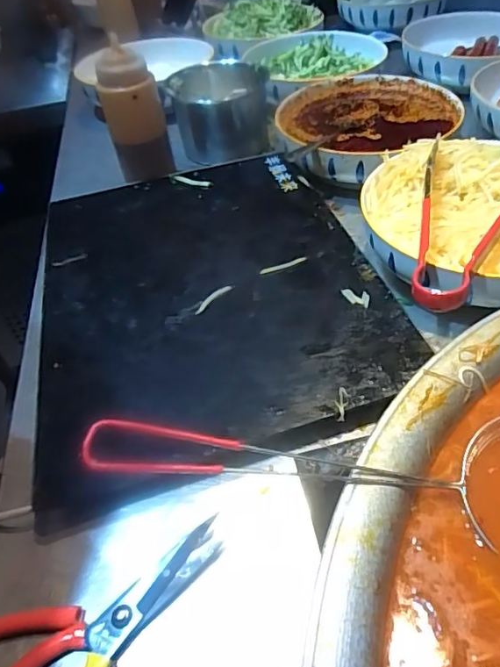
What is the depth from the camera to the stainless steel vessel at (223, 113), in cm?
71.3
